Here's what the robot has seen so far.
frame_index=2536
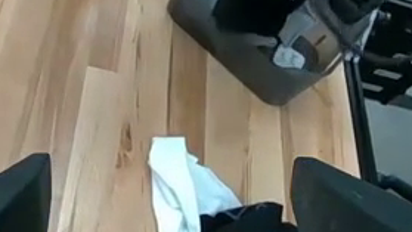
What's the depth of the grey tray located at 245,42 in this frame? about 527 mm
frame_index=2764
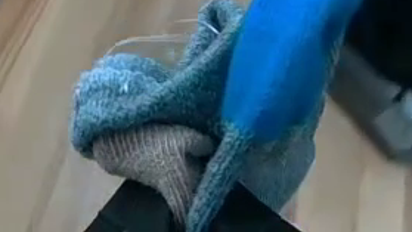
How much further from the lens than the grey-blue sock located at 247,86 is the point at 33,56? about 270 mm
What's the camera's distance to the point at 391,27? about 400 mm
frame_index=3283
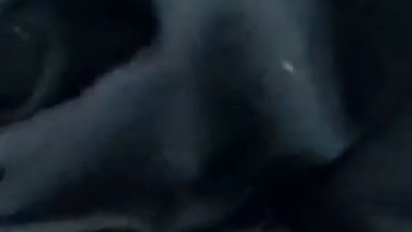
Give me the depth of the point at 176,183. about 81 mm
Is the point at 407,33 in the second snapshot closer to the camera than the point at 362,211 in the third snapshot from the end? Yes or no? no
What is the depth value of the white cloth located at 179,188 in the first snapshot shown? about 437 mm
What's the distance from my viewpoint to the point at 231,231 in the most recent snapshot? about 73 mm
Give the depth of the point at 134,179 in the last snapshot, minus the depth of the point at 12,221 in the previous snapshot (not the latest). -232 mm
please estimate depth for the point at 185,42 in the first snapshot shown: about 556 mm
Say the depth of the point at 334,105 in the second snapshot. about 428 mm
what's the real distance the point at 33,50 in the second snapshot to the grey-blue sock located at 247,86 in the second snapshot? about 310 mm
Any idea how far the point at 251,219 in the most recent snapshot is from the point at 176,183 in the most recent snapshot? about 13 mm
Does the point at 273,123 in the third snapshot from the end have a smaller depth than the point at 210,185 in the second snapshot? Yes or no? no
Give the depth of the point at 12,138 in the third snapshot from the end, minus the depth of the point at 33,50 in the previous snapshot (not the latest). 63 mm
